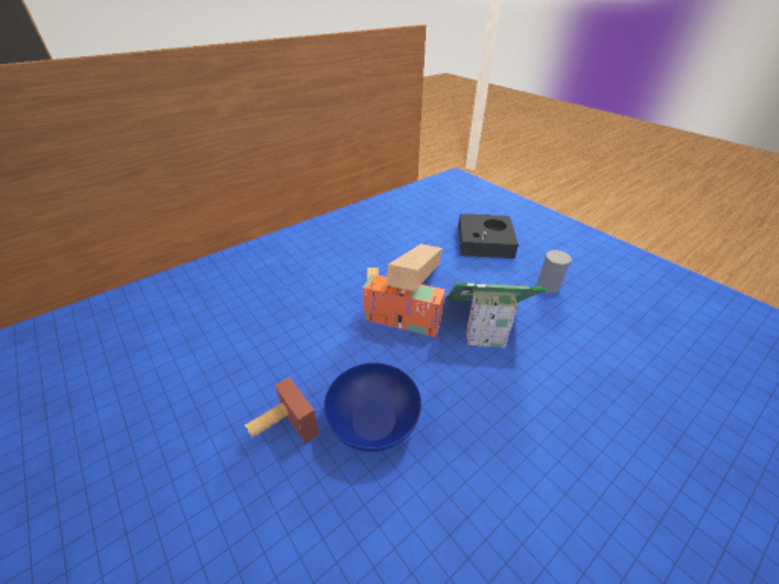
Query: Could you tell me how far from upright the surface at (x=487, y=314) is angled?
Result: 0 degrees.
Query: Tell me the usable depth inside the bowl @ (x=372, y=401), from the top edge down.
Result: 44 millimetres.
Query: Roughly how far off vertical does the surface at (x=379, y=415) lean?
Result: 90 degrees.
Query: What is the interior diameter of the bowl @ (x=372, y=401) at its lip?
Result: 123 millimetres.
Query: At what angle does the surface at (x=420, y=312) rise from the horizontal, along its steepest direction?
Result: 90 degrees.
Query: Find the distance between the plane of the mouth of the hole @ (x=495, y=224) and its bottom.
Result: 22 millimetres.
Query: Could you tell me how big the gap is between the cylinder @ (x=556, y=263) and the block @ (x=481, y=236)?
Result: 77 millimetres.
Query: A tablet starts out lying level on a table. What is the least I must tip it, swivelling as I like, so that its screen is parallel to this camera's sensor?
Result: 49 degrees.
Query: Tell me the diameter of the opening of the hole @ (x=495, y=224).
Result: 51 millimetres.
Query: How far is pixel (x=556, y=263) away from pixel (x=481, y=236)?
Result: 176 millimetres.
